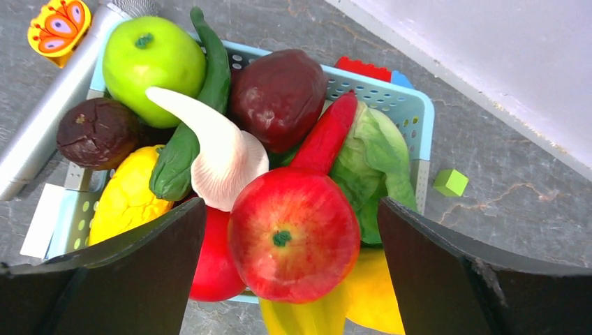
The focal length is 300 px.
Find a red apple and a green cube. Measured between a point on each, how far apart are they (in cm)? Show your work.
Red apple: pixel (293, 234), depth: about 14.2 cm
Green cube: pixel (452, 181), depth: about 35.6 cm
Offset across the image: about 18.8 cm
Depth offset = 35.6 - 14.2 = 21.4 cm
Total distance = sqrt(offset across the image^2 + depth offset^2) = sqrt(18.8^2 + 21.4^2) = 28.5 cm
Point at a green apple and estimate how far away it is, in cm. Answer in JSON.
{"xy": [153, 58], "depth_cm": 20.5}
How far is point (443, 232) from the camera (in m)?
0.097
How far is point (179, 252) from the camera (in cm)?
11.5
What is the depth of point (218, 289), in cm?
20.1
